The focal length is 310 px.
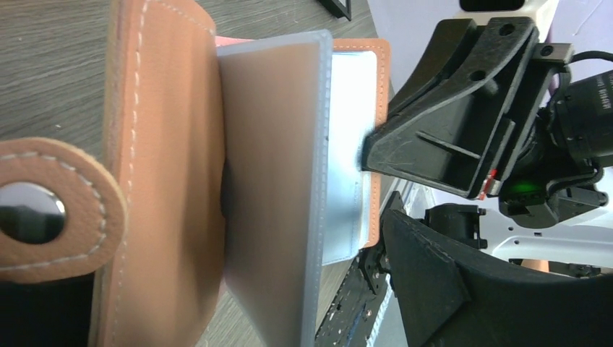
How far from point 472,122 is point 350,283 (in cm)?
31.1

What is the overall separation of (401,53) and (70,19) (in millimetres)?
579

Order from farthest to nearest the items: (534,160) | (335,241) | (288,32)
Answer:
(288,32)
(534,160)
(335,241)

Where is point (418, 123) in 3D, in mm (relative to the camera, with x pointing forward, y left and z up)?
(152, -54, 25)

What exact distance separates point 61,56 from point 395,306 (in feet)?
1.813

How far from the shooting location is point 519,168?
24.6cm

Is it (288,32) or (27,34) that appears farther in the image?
(288,32)

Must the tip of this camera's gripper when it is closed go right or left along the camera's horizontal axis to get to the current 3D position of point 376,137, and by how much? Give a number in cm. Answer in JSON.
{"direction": "right", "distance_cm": 3.4}

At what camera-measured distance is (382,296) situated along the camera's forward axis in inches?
19.34

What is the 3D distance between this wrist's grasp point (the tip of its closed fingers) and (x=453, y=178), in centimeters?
9.4

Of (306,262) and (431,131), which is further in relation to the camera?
(431,131)

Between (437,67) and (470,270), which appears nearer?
(470,270)

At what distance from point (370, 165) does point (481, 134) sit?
76mm

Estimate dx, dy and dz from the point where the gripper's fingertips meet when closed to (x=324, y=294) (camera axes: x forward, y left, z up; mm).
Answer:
(230, -25, -128)

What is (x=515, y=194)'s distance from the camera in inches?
10.61

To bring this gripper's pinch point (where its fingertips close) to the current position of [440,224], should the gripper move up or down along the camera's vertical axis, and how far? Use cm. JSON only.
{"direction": "down", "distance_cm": 5.4}

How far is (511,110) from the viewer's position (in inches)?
7.12

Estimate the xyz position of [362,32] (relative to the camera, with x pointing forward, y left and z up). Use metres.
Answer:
(0.561, -0.101, 0.255)

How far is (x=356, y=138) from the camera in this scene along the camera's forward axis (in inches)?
5.34

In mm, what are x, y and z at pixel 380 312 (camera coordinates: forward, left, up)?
(486, -116, -216)

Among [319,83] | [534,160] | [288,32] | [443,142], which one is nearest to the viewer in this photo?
[319,83]

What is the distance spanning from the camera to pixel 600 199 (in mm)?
264

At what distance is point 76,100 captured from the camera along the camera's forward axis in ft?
0.627

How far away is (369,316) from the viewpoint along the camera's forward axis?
45.3 centimetres

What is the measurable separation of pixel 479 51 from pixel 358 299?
14.28 inches

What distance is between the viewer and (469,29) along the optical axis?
180mm

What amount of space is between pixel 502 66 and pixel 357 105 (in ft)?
0.287
